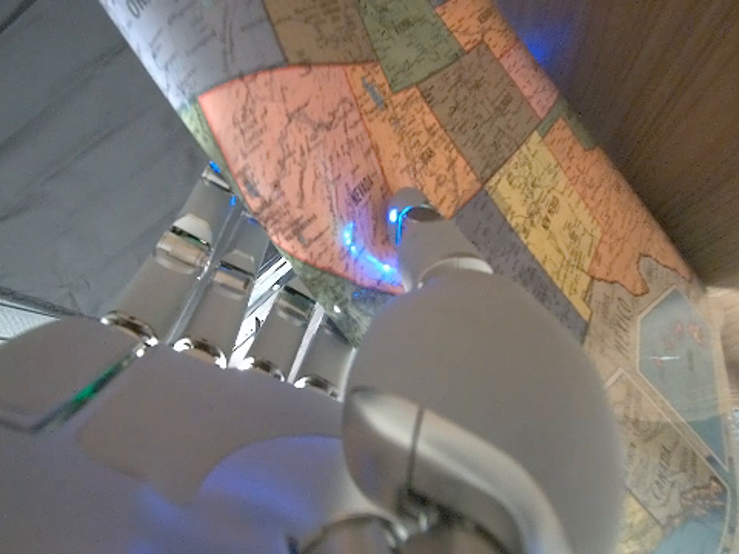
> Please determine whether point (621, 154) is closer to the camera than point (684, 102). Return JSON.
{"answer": false}
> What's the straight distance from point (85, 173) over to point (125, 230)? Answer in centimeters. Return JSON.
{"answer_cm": 15.1}
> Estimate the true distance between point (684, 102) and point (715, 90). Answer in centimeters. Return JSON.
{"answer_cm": 1.7}
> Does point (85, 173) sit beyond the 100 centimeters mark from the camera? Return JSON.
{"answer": false}
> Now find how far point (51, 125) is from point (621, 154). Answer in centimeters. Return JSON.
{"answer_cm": 79.0}
